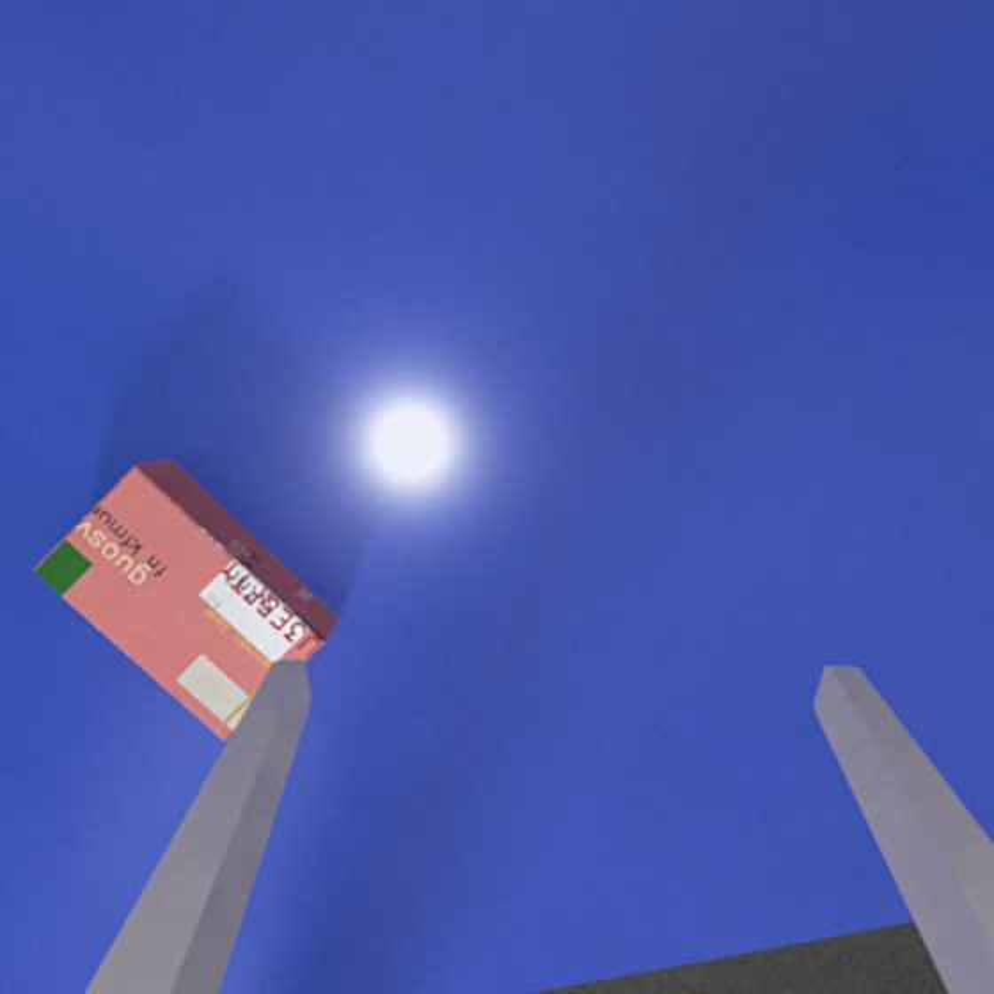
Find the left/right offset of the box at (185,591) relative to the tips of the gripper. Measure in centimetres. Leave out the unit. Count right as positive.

-11.6

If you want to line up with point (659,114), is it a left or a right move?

right

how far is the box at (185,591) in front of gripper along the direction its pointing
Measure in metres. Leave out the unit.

0.088

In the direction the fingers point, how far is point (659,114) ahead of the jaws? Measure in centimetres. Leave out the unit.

18.4

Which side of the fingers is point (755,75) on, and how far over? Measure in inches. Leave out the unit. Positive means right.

2.9

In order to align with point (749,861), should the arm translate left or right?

right

